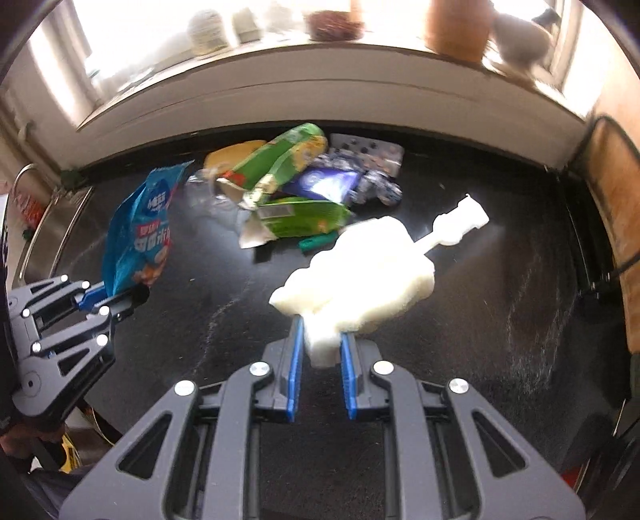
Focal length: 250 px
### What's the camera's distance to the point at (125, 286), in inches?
Close to 5 inches.

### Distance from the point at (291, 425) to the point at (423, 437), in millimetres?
About 210 millimetres, straight-line.

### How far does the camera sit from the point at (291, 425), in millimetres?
Somewhere near 210 millimetres.

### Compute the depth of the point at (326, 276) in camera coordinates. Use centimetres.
13 centimetres.

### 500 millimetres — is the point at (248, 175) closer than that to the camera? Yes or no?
Yes

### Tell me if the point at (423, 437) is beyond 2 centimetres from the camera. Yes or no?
Yes

